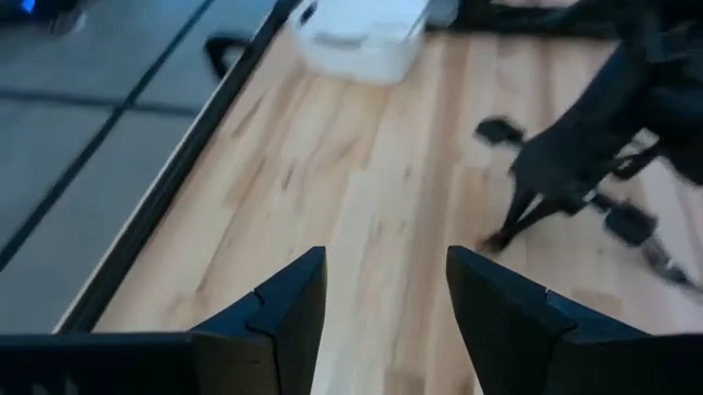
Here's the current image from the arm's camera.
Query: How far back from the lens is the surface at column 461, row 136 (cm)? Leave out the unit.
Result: 49.0
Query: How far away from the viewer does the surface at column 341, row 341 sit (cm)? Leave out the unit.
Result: 35.9
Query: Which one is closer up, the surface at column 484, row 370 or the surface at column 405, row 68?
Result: surface at column 484, row 370
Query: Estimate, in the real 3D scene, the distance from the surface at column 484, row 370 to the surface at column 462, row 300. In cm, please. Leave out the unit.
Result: 1.8
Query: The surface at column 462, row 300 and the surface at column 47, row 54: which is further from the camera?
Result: surface at column 47, row 54
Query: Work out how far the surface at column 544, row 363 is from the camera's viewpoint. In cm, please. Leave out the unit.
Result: 6.1
